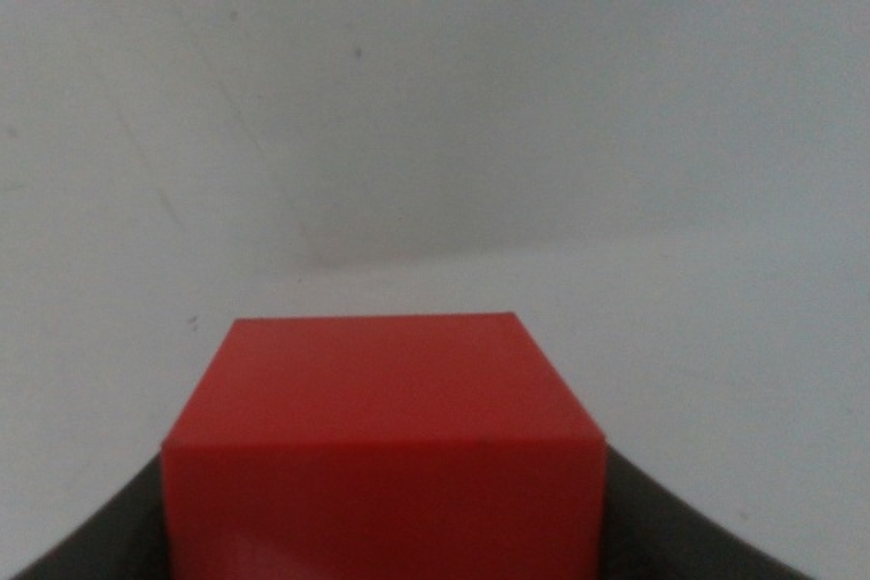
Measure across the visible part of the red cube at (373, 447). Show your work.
Actual size ≈ 5.7 cm
Opposite edges: (163, 447), (606, 447)
Apparent size = 606 - 163 = 443 px
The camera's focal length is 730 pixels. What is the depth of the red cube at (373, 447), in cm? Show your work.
Distance = focal length × actual size / apparent size = 730 × 5.7 / 443 = 9.4 cm
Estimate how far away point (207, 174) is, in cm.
17.2
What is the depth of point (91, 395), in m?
0.18
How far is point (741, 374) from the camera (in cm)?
18.7
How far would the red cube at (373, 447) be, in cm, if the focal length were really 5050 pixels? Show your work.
Distance = focal length × actual size / apparent size = 5050 × 5.7 / 443 = 65.0 cm
